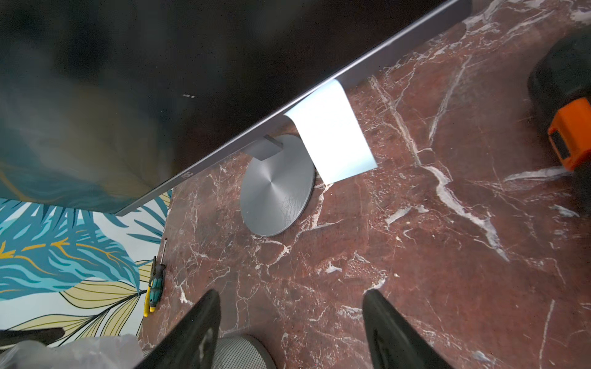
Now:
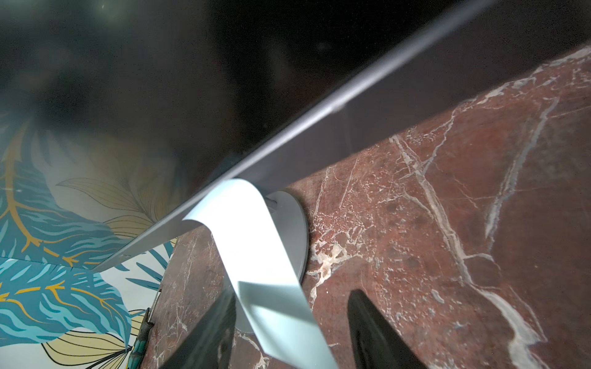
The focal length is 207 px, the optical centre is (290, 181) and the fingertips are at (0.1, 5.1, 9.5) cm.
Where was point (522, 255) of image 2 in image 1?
[446, 144]
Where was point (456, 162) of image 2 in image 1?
[415, 98]
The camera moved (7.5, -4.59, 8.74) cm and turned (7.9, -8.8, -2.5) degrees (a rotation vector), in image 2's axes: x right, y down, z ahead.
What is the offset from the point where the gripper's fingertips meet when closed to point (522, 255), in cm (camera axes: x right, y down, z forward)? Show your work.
Match in image 1: (446, 144)
Lens distortion: small, but non-square pixels can throw off triangulation
Estimated depth ≈ 13.7 cm
Right of the camera ≈ 15.4 cm
Down from the camera ≈ 4.6 cm
From the fingertips = (right, down, depth) - fingertips = (15.4, 4.6, 13.7) - (0.1, 5.1, 9.5) = (15.3, -0.5, 4.2) cm
Would the fingertips close on that exact spot? no
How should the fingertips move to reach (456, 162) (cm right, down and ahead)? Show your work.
Match in image 1: (415, 98)
Lens distortion: small, but non-square pixels can throw off triangulation
Estimated depth ≈ 18.8 cm
Right of the camera = (x - centre x) · depth / focal length = (456 - 290) · 18.8 / 207 = 15.1 cm
Down from the camera = (y - centre y) · depth / focal length = (162 - 181) · 18.8 / 207 = -1.7 cm
From the fingertips = (right, down, depth) - fingertips = (15.1, -1.7, 18.8) - (0.1, 5.1, 9.5) = (15.0, -6.8, 9.3) cm
Would the fingertips close on that exact spot? no
